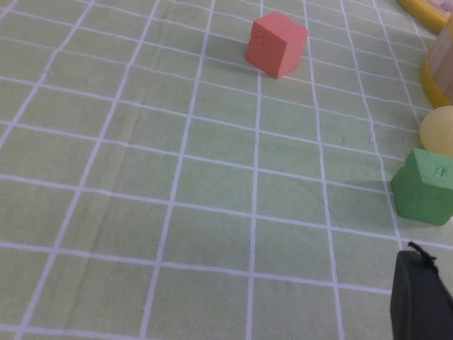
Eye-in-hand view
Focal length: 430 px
Please check if the red cube near x=276, y=44's width goes beyond 10 cm. -> no
Need to know the nearer one: the red cube near x=276, y=44 or the green cube near x=429, y=191. -> the green cube
